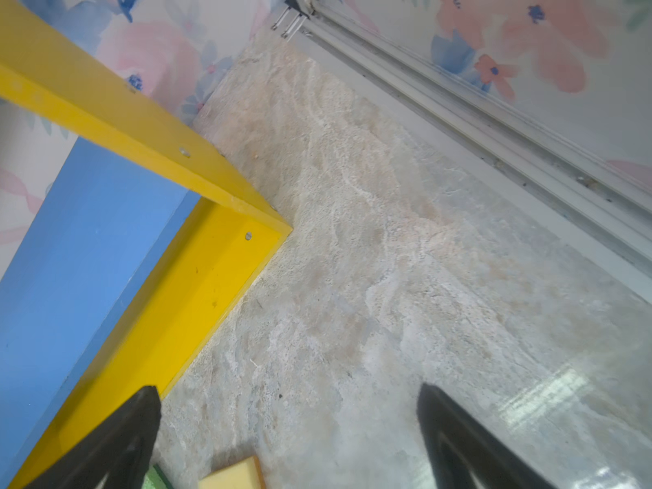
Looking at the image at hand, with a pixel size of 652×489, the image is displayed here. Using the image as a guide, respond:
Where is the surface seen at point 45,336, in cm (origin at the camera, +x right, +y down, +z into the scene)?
(-26.1, 8.0, 22.0)

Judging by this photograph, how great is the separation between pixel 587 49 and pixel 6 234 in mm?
703

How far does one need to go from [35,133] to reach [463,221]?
529mm

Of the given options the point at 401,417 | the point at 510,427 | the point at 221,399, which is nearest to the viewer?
the point at 510,427

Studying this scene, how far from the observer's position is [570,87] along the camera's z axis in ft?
0.748

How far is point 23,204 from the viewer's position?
1.183 ft

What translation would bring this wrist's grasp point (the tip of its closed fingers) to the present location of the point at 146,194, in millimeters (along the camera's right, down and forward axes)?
(-125, -87, 101)

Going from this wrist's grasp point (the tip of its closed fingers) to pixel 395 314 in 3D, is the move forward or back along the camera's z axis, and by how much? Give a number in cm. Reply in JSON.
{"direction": "forward", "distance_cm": 16.4}

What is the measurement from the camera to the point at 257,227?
316mm

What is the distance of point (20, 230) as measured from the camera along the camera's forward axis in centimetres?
37.9

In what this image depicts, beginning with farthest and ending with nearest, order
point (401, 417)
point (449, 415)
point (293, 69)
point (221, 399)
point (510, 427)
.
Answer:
1. point (293, 69)
2. point (221, 399)
3. point (401, 417)
4. point (510, 427)
5. point (449, 415)

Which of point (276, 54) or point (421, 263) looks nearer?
point (421, 263)

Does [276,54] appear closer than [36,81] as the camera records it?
No

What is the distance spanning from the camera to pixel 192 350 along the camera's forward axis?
0.316 meters

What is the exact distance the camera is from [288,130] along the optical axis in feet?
1.119

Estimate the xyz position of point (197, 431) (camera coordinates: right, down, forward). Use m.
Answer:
(-0.153, 0.209, 0.307)

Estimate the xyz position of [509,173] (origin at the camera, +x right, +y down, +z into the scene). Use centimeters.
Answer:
(15.2, -5.7, 25.6)

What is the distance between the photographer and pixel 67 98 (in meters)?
0.108

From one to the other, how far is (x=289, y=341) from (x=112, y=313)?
0.164 m

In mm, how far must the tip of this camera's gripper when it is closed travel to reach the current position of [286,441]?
223

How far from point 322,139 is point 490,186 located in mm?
171

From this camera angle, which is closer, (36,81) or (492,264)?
(36,81)

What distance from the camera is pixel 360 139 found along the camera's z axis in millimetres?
302

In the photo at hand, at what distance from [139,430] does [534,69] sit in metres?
0.325

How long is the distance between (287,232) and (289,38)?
27.8 centimetres

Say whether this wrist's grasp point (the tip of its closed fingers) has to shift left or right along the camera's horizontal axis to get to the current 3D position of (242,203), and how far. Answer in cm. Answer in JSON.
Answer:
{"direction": "left", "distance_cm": 5.8}

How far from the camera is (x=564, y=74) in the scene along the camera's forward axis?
224 millimetres
